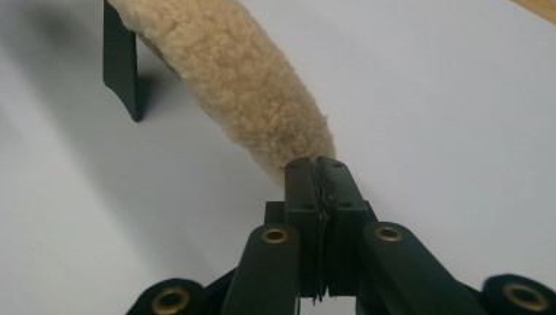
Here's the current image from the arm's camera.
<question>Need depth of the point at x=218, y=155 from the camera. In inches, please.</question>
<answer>8.5 in</answer>
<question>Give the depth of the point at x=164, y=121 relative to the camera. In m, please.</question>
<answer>0.228 m</answer>
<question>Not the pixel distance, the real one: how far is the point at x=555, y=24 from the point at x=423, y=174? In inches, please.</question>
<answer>9.8 in</answer>
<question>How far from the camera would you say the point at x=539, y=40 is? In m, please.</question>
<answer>0.296 m</answer>
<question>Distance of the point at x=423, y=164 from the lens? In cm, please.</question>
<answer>22.2 cm</answer>
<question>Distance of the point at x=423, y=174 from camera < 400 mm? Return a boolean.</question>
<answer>true</answer>
